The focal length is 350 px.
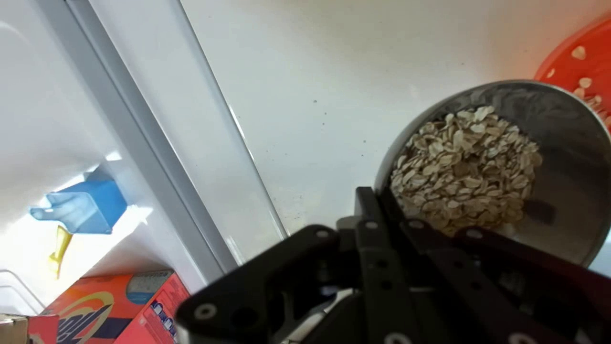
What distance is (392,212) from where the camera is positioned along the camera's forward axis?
0.14m

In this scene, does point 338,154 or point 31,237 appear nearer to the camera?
point 338,154

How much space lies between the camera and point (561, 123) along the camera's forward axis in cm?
16.3

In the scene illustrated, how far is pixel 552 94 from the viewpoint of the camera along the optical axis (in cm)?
15.3

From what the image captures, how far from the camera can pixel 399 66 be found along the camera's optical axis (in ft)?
0.91

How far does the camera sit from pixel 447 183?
202mm

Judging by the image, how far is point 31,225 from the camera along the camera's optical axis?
0.57 metres

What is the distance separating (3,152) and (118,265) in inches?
8.85

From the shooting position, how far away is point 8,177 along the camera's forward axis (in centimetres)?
52.1

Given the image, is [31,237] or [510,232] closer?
[510,232]

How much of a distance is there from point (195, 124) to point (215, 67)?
0.226 ft

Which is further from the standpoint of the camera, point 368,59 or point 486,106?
point 368,59

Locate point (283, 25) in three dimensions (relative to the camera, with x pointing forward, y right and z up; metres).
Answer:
(0.289, -0.021, 0.122)

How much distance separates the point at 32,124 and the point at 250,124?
0.31 meters

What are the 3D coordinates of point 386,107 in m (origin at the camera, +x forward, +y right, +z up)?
(0.298, 0.066, 0.056)

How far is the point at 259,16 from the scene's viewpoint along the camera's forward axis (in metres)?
0.29

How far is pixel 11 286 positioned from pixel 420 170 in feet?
2.85

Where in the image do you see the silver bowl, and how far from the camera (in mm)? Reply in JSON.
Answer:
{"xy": [574, 157], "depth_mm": 170}
